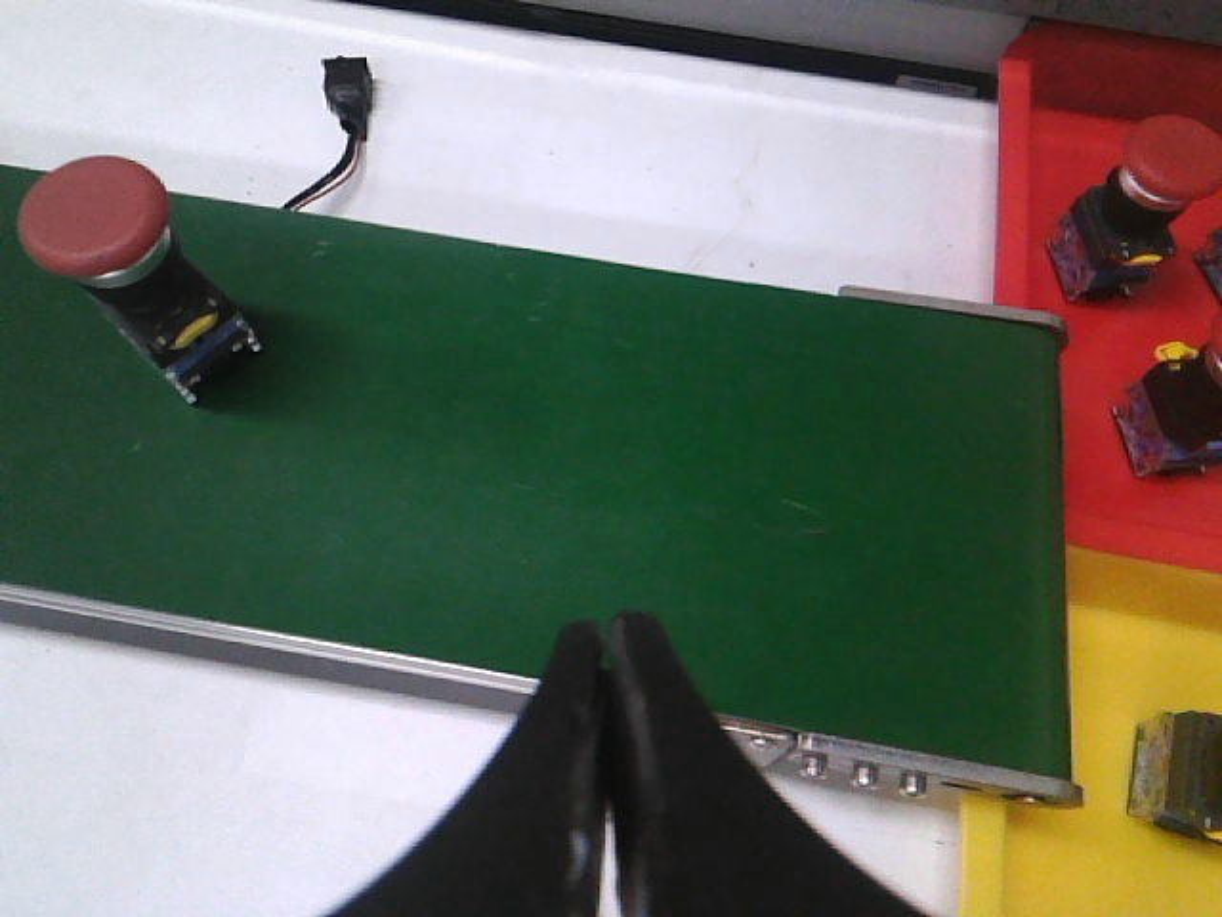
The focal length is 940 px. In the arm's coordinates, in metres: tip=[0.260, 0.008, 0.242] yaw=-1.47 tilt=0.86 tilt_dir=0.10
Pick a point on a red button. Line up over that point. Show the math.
Red button: at (96, 214)
Spot straight below the gripper: (630, 835)
Error right in the image ≈ -0.133 m
Error up in the image ≈ 0.142 m
Image right, in the arm's axes = (cos(yaw), sin(yaw)) = (cos(-1.47), sin(-1.47)) = (0.101, -0.995)
Image up, in the arm's axes = (-sin(yaw), cos(yaw)) = (0.995, 0.101)
Move = error right × image right + error up × image up = -0.133 × (0.101, -0.995) + 0.142 × (0.995, 0.101) = (0.128, 0.147) m
New position = tip + move = (0.260, 0.008) + (0.128, 0.147) = (0.388, 0.155) m
Distance to move = √(0.128² + 0.147²) = 0.195 m
Already lined up (within 0.02 m)? 0.195 ≥ 0.02, so no
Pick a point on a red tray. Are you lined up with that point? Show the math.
Red tray: at (1079, 85)
Spot straight below the gripper: (630, 835)
Error right in the image ≈ 0.215 m
Error up in the image ≈ 0.320 m
Image right, in the arm's axes = (cos(yaw), sin(yaw)) = (cos(-1.47), sin(-1.47)) = (0.101, -0.995)
Image up, in the arm's axes = (-sin(yaw), cos(yaw)) = (0.995, 0.101)
Move = error right × image right + error up × image up = 0.215 × (0.101, -0.995) + 0.320 × (0.995, 0.101) = (0.340, -0.182) m
New position = tip + move = (0.260, 0.008) + (0.340, -0.182) = (0.600, -0.174) m
Distance to move = √(0.340² + (-0.182)²) = 0.386 m
Lined up (within 0.02 m)? 0.386 ≥ 0.02, so no
